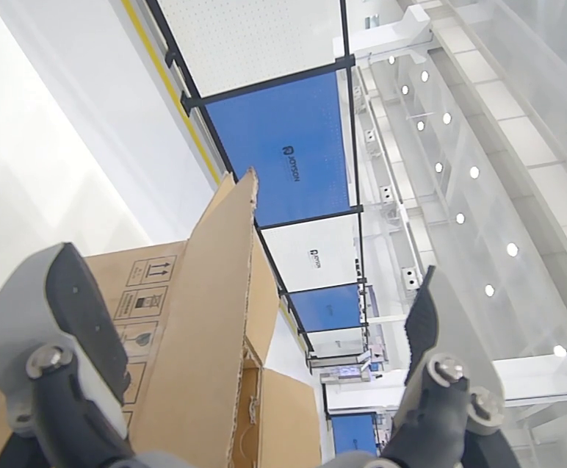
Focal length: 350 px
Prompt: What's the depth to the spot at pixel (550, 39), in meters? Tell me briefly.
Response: It's 5.22 meters away.

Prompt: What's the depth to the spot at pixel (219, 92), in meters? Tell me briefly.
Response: It's 2.45 meters away.

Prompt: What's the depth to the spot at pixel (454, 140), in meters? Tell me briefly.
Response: It's 7.02 meters away.

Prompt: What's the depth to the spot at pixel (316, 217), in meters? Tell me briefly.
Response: It's 3.47 meters away.

